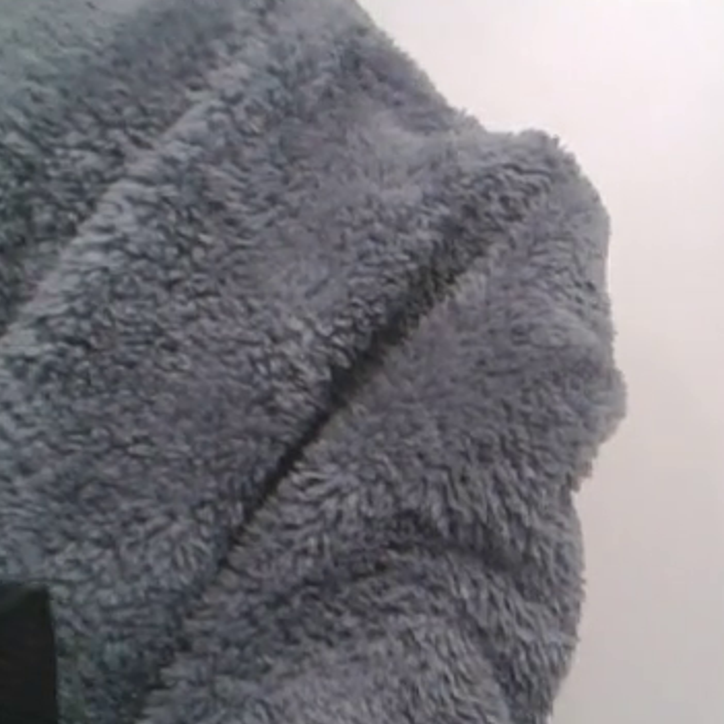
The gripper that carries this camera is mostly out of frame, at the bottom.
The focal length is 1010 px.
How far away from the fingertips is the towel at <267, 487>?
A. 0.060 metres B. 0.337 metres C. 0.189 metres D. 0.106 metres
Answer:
A.
